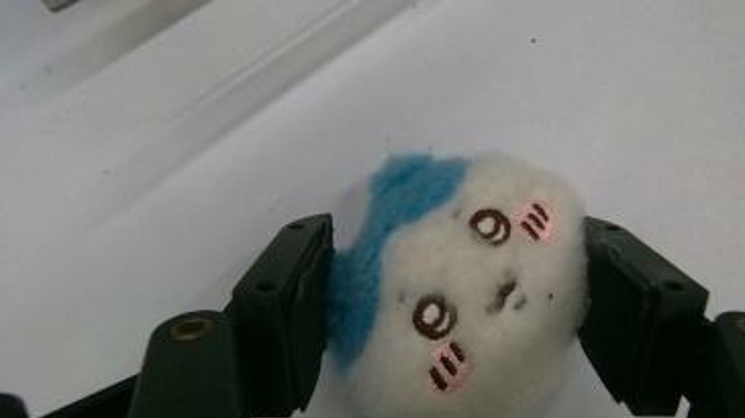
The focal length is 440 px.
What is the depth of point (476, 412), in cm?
7.4
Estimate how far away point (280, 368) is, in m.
0.07
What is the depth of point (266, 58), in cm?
13.2
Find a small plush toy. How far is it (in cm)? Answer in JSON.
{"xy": [458, 300], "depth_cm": 7.4}
